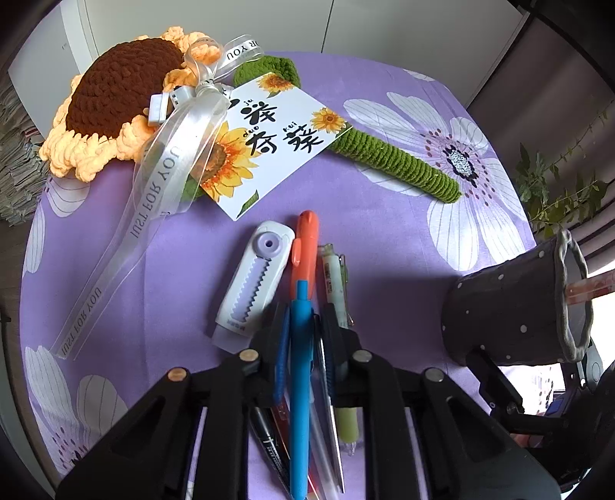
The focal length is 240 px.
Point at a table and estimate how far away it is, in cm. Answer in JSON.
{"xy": [384, 250], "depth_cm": 15.5}
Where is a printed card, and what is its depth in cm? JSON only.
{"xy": [269, 146], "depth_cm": 13.7}
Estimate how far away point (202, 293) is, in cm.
12.8
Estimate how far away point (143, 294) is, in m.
0.120
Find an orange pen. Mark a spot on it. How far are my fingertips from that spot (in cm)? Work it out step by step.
Where the fingertips would meet: pixel (308, 312), depth ≈ 13.1 cm
Orange pen: pixel (306, 246), depth ≈ 13.5 cm
Ahead = object depth - fingertip depth = 13.5 - 13.1 = 0.4 cm
Right of the fingertips ≈ -0.1 cm
Down from the fingertips ≈ -3.7 cm
Straight-line distance = sqrt(ahead^2 + right^2 + down^2) = sqrt(0.4^2 + (-0.1)^2 + (-3.7)^2) = 3.7 cm
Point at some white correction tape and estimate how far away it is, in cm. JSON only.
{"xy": [252, 284], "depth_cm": 12.2}
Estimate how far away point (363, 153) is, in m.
0.159
